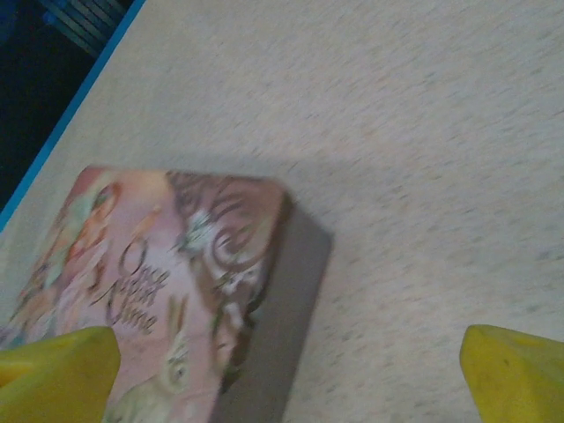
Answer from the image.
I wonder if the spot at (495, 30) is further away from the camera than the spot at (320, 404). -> yes
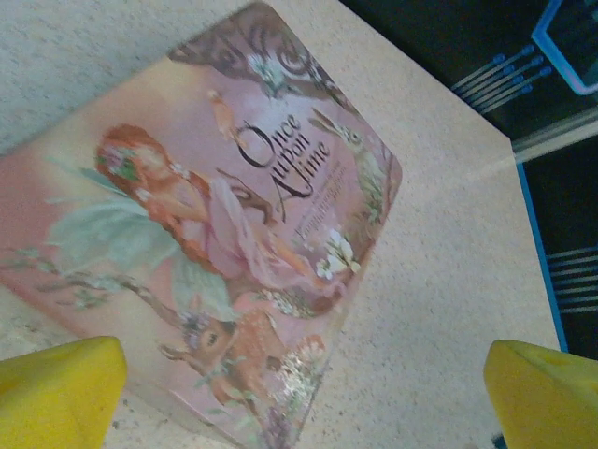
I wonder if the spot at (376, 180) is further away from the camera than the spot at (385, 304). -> no
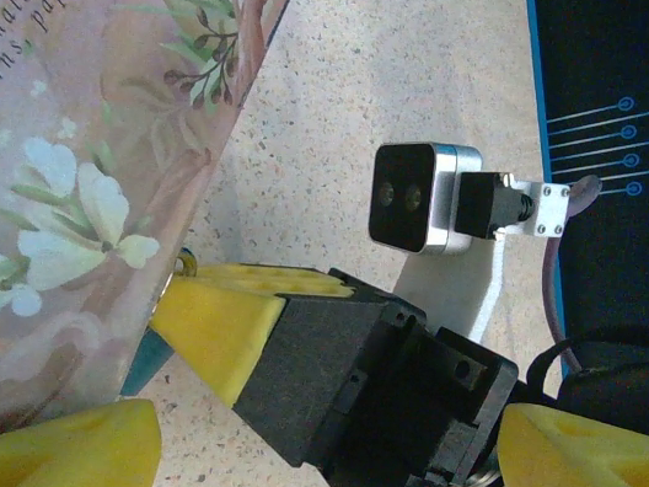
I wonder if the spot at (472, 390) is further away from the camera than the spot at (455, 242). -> no
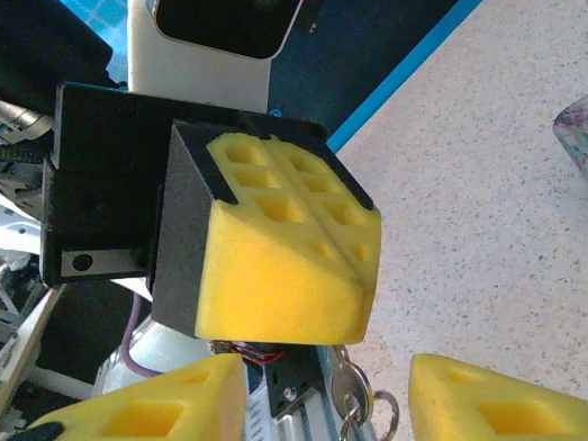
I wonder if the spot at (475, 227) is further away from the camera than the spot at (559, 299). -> yes
